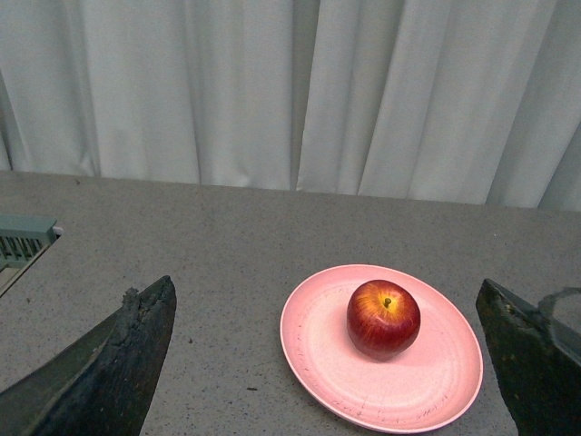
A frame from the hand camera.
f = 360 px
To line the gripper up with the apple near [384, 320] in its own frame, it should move 9 centimetres to the right and 21 centimetres down.
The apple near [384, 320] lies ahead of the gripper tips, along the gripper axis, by 19 centimetres.
